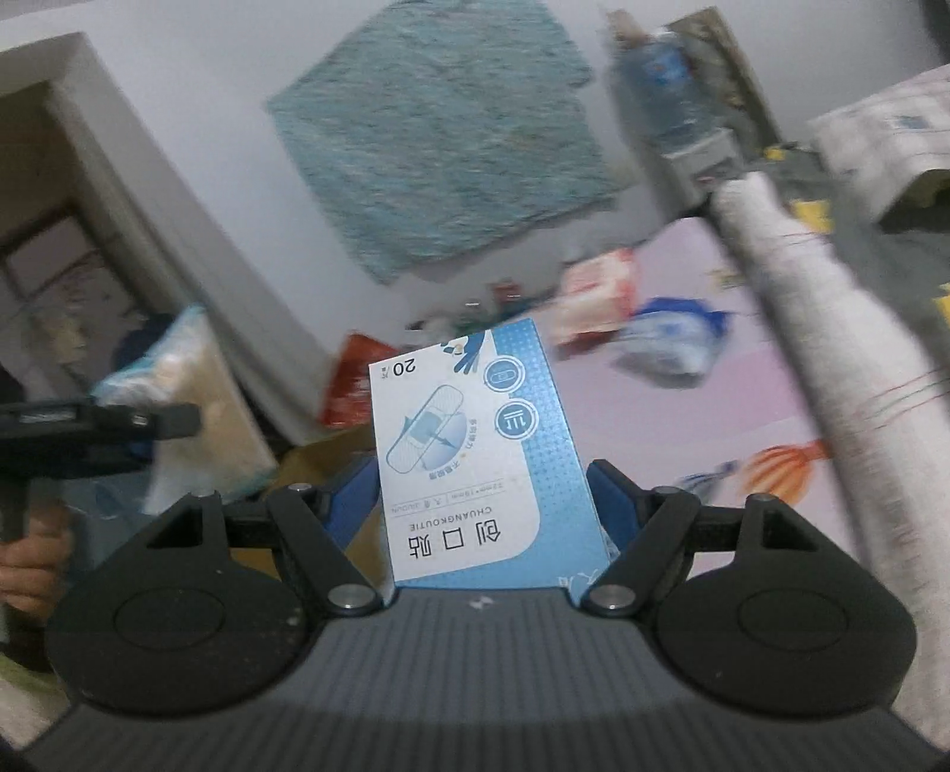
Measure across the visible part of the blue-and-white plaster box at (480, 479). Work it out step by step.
Actual span ≈ 5.8 cm
Edge pixels: (384, 507), (576, 452)
Apparent span = √((576 − 384)² + (507 − 452)²) = 200 px
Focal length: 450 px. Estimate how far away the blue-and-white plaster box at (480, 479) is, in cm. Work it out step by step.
Depth = focal length × actual span / apparent span = 450 × 5.8 / 200 = 13.1 cm
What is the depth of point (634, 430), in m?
0.447
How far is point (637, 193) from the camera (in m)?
1.659
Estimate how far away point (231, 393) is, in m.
0.247
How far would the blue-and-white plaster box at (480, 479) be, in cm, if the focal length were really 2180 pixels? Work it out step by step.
Depth = focal length × actual span / apparent span = 2180 × 5.8 / 200 = 63.2 cm
